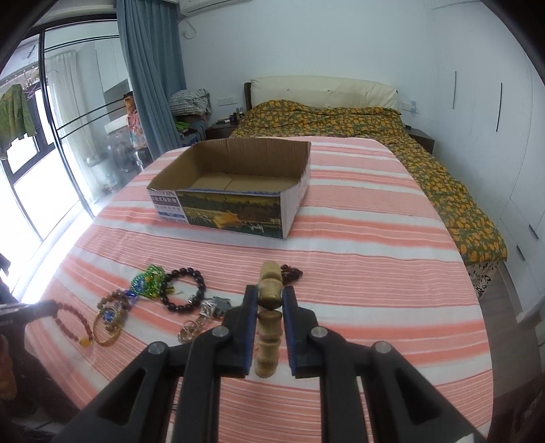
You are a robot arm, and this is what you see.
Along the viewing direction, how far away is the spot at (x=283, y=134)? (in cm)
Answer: Roughly 169.2 cm from the viewpoint.
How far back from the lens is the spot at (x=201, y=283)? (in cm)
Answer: I'd estimate 27.4 cm.
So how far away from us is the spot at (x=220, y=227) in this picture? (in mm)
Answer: About 359 mm from the camera.
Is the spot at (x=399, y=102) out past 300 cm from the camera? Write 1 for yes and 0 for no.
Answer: 0
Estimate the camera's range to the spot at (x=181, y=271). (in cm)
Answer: I'd estimate 29.2 cm.
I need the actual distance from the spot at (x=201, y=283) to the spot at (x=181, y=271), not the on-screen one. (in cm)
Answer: Close to 4.3 cm.
